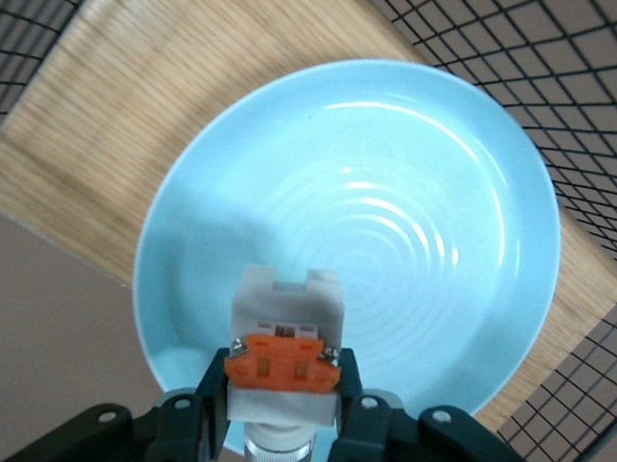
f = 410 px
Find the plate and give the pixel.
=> (391, 186)
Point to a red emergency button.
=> red emergency button not visible
